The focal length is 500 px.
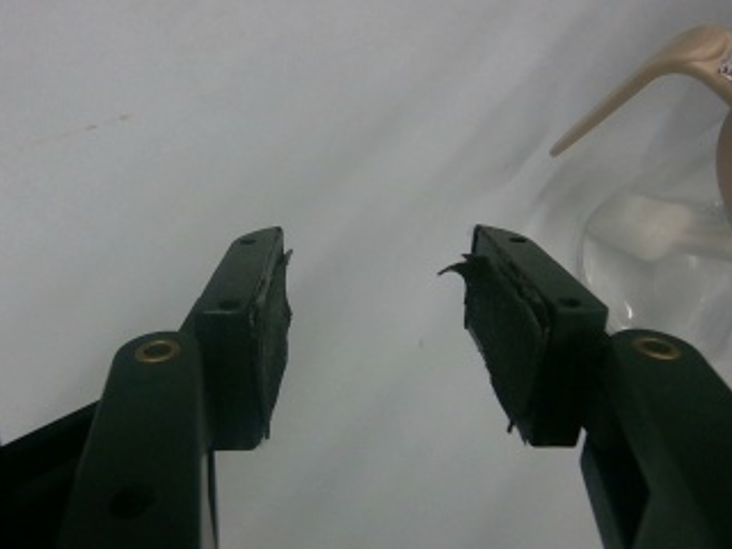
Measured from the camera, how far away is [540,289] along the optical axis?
3.31 inches

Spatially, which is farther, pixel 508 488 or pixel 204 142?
pixel 204 142

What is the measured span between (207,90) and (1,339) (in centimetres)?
12.9

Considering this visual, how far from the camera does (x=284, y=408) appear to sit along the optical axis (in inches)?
7.11

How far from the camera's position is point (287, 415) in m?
0.180

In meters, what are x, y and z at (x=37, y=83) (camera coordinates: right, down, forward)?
(-0.140, -0.082, 0.204)

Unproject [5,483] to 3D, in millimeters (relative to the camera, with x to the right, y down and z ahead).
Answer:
(-46, 27, 60)

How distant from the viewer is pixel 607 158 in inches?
9.22

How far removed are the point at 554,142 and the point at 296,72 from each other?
0.404 ft

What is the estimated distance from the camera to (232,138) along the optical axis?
0.209 meters

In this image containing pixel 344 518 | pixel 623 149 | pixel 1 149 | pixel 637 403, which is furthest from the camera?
pixel 623 149

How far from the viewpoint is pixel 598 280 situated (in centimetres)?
21.5

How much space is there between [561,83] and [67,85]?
0.226 meters

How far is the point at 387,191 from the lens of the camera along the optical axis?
0.698 feet

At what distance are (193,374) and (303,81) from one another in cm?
18.4

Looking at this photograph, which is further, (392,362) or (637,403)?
(392,362)

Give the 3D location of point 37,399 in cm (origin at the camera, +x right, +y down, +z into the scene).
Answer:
(-11.6, 4.4, 16.9)

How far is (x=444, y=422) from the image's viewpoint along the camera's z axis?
188mm

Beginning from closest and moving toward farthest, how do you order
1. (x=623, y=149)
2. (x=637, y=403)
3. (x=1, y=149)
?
(x=637, y=403)
(x=1, y=149)
(x=623, y=149)

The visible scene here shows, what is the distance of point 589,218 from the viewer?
0.223 metres

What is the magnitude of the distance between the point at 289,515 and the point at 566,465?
0.343ft

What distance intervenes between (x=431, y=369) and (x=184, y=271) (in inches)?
4.05

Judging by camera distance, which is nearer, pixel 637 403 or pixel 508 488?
pixel 637 403
